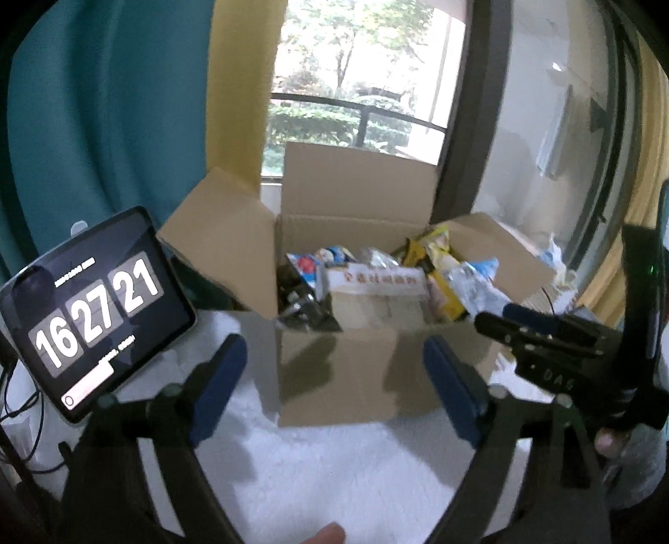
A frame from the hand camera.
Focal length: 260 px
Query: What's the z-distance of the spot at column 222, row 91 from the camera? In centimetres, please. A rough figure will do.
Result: approx. 21 centimetres
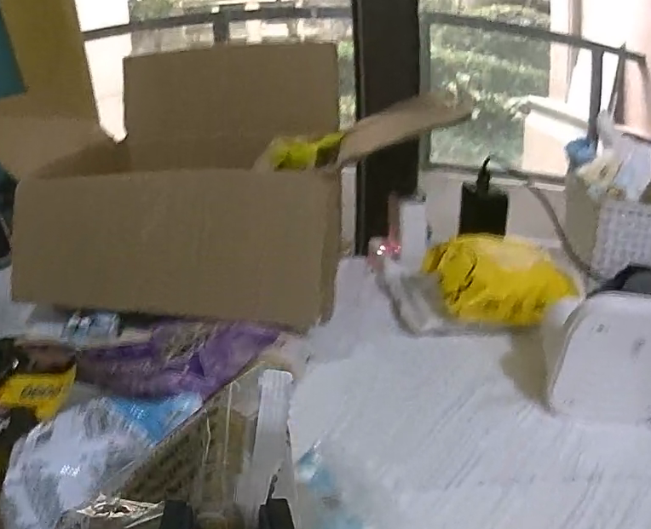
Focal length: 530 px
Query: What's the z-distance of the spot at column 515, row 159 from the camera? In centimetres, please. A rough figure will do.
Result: approx. 217 centimetres
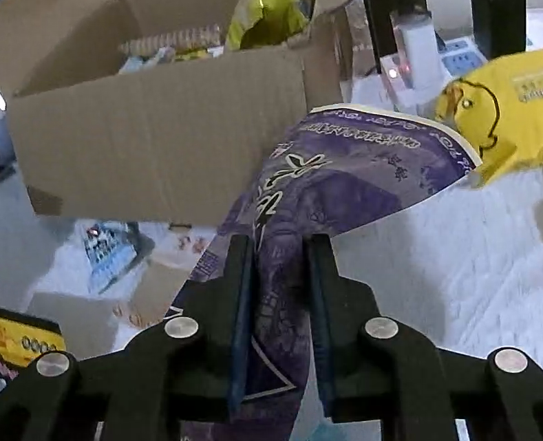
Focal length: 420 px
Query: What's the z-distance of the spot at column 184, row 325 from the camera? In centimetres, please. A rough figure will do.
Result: approx. 8 centimetres
